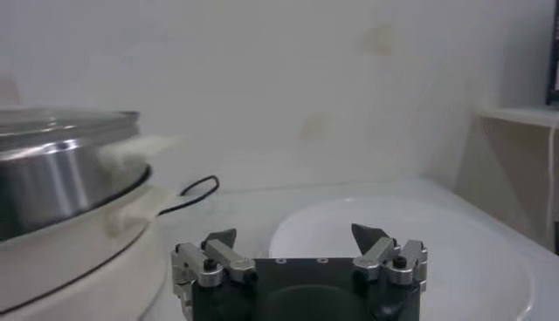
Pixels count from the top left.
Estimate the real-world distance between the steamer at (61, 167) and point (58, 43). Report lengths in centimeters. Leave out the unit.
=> 51.8
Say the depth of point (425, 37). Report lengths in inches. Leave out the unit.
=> 24.4
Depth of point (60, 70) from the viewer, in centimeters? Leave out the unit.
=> 59.9
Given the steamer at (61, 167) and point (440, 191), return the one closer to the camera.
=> steamer at (61, 167)
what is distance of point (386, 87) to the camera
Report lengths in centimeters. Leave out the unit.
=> 64.3
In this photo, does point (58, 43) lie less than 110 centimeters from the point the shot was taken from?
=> yes
